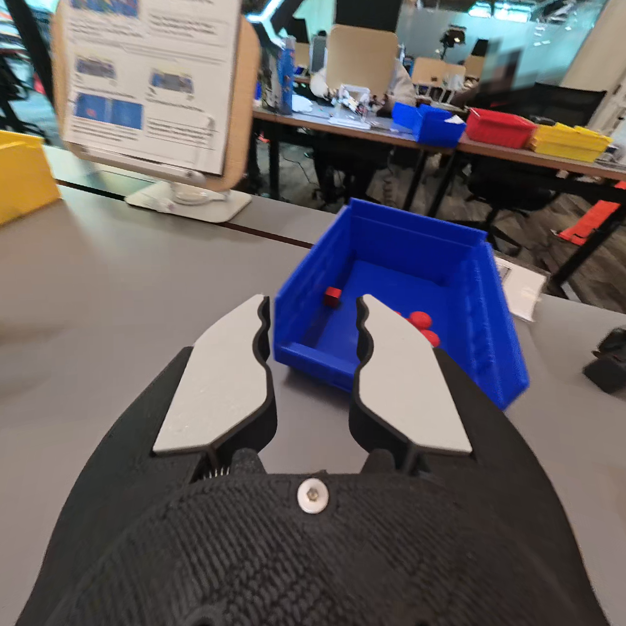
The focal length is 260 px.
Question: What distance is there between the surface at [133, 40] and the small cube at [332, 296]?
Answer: It comes to 49.1 centimeters.

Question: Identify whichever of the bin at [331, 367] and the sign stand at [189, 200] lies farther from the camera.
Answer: The sign stand is further.

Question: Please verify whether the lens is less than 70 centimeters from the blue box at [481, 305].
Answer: Yes.

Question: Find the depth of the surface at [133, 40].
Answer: Around 39.7 centimeters.

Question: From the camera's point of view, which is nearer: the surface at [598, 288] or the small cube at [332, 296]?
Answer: Closer: the small cube at [332, 296]

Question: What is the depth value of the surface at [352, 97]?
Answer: 144.4 centimeters, roughly.

